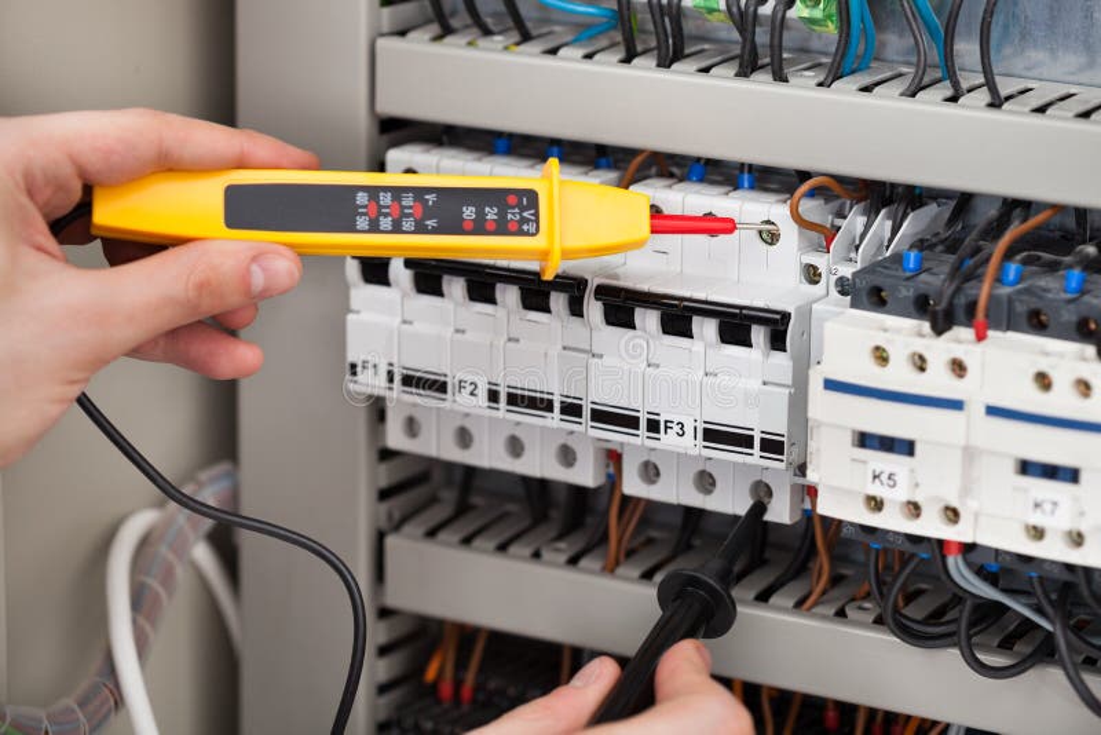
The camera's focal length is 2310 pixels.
distance camera pixel (858, 236)
(Unit: inches) Leave out the unit. 28.1
Where along the depth axis is the voltage tester near (395, 214), counting from the camera, in inches? Leave out the unit. 26.5
Roughly how far is the voltage tester near (395, 214) from pixel (735, 227) in the actual scene, in inches? Leave out the unit. 4.0
From this vantage point, how far off is pixel (735, 227), in inches? Leave out the unit. 27.3
